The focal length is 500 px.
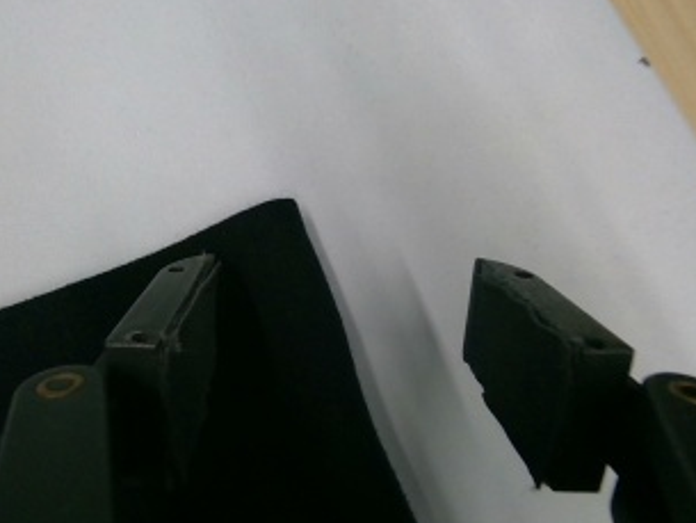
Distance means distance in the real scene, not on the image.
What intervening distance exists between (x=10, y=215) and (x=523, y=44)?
14.2cm

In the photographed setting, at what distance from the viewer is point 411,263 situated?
122 mm

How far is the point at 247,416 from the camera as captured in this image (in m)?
0.087

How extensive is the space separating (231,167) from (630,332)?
10.8cm

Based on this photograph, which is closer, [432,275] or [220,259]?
[220,259]

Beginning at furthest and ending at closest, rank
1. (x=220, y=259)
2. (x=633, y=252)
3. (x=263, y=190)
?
(x=633, y=252) > (x=263, y=190) > (x=220, y=259)

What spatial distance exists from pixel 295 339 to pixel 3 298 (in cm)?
6.2

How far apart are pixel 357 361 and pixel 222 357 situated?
1.38 inches

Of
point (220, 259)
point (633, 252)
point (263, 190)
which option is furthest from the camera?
point (633, 252)

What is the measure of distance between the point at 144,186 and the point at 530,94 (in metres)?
0.107

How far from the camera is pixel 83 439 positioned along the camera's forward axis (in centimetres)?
4.9

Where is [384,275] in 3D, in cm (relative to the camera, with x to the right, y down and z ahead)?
(0.8, 0.3, 11.9)

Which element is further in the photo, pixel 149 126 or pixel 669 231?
pixel 669 231

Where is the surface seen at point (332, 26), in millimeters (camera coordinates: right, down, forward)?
(-5, -63, 133)

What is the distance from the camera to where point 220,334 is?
0.293ft

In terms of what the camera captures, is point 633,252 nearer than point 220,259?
No

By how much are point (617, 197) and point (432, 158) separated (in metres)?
0.053

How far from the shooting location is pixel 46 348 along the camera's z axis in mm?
84

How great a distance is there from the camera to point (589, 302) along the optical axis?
13.2 cm

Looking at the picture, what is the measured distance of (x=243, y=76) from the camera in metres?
0.122

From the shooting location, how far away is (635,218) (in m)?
0.142

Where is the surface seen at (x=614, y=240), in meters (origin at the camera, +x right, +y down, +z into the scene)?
(0.070, -0.005, 0.139)

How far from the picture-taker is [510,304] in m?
0.082
